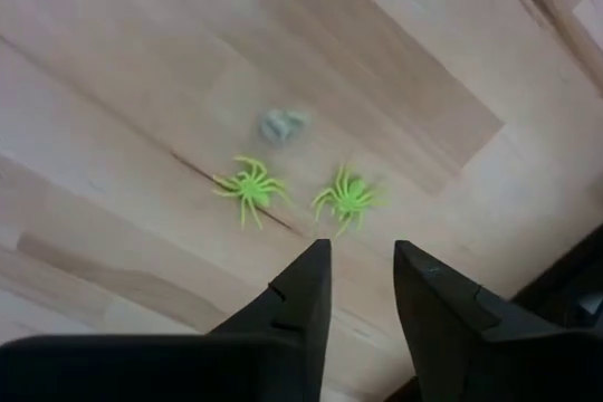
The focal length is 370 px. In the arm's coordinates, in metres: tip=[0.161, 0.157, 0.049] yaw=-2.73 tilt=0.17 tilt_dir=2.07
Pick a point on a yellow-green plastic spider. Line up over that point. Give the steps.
Yellow-green plastic spider: pixel (352, 195)
Spot straight below the gripper: (358, 176)
Gap right in the image ≈ -0.003 m
Gap up in the image ≈ -0.009 m
Image right, in the arm's axes = (cos(yaw), sin(yaw)) = (cos(-2.73), sin(-2.73)) = (-0.916, -0.400)
Image up, in the arm's axes = (-sin(yaw), cos(yaw)) = (0.400, -0.916)
Move = gap right × image right + gap up × image up = -0.003 × (-0.916, -0.400) + (-0.009) × (0.400, -0.916) = (-0.001, 0.009) m
Goal = tip + move = (0.161, 0.157) + (-0.001, 0.009) = (0.160, 0.166) m
Distance to move = √((-0.001)² + 0.009²) = 0.009 m
Already lined up (within 0.02 m)? 0.009 < 0.02, so yes
